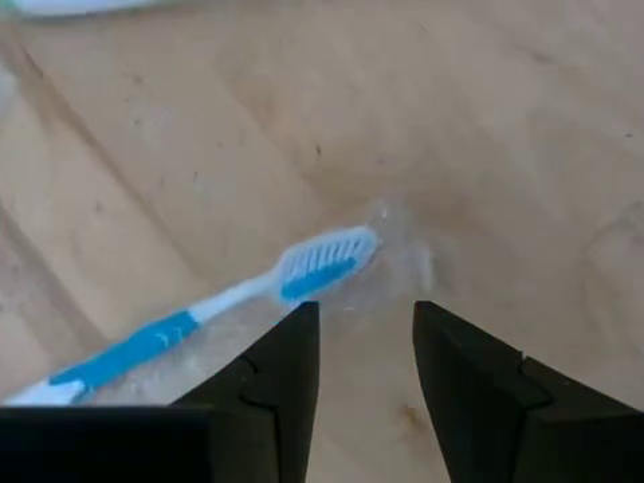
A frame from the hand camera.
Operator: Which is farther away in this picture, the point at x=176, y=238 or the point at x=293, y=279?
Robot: point at x=176, y=238
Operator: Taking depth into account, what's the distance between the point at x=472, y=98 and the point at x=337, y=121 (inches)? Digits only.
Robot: 1.5
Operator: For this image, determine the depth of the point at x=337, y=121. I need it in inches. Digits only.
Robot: 5.0
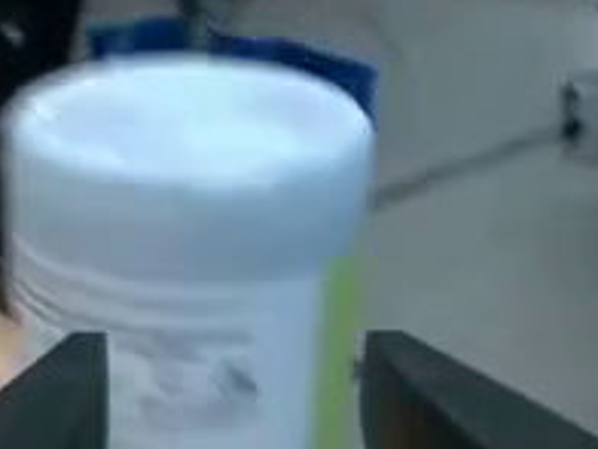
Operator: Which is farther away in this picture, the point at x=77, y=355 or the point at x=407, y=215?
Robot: point at x=407, y=215
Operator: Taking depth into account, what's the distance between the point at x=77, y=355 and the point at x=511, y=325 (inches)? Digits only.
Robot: 87.5
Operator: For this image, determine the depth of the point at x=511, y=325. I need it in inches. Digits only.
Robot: 88.9
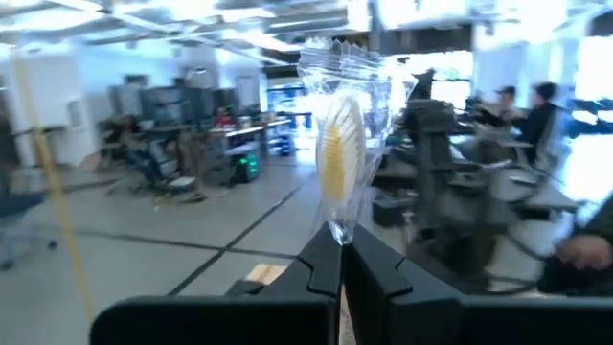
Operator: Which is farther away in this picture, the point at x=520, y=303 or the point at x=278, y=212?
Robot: point at x=278, y=212
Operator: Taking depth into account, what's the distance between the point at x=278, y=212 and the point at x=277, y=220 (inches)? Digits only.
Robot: 10.2
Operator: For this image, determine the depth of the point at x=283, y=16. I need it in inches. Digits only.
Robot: 196.4
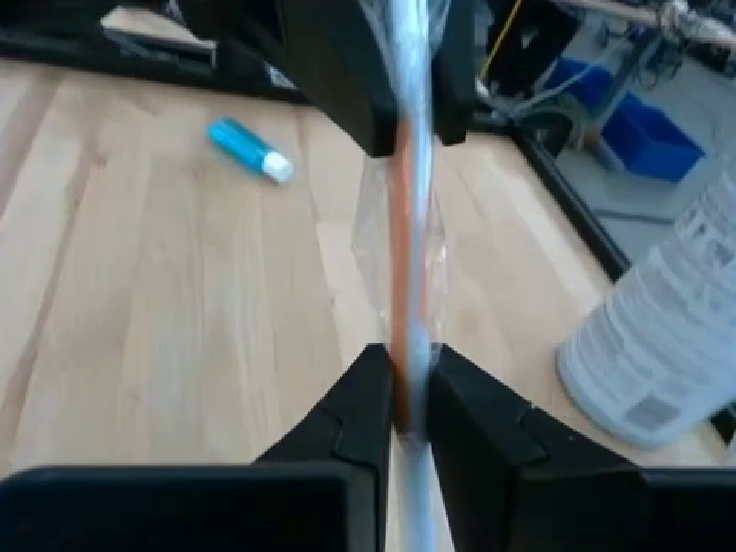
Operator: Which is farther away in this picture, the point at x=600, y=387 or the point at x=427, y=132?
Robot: point at x=600, y=387
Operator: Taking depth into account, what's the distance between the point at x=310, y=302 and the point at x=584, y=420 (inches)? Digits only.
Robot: 8.7
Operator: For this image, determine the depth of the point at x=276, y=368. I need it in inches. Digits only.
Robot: 12.8
